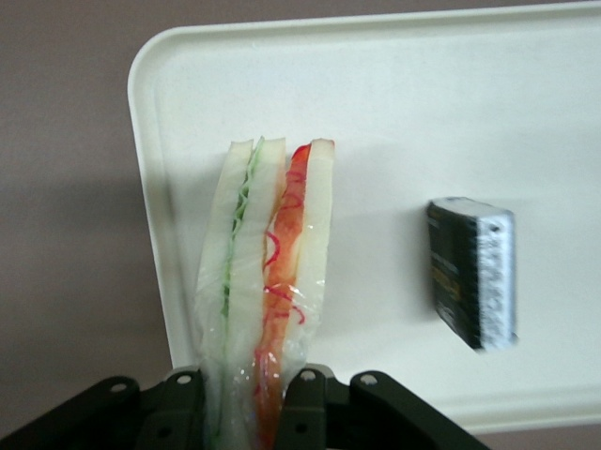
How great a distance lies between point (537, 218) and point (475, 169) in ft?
0.181

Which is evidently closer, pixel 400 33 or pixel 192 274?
pixel 400 33

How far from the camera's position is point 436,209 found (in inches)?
8.57

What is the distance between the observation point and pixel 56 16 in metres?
0.204

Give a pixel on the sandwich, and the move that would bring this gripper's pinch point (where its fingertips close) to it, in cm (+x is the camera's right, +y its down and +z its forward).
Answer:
[268,281], offset (0.1, -3.5, -4.3)

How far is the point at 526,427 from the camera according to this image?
26.7 cm

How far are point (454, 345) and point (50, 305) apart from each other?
273 mm

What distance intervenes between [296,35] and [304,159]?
97mm

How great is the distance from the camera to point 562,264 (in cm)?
24.4

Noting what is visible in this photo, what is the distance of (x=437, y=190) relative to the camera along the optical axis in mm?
230

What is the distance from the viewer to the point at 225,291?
12.1cm

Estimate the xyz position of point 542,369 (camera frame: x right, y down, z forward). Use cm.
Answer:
(17.1, 10.0, 25.9)

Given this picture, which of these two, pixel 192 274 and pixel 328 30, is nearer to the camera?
pixel 328 30

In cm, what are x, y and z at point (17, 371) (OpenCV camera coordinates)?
(-19.3, 9.6, 24.5)

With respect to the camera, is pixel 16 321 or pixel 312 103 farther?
pixel 16 321

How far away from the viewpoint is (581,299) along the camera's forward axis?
9.82 inches

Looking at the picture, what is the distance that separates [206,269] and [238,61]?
0.457 ft

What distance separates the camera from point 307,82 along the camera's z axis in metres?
0.215
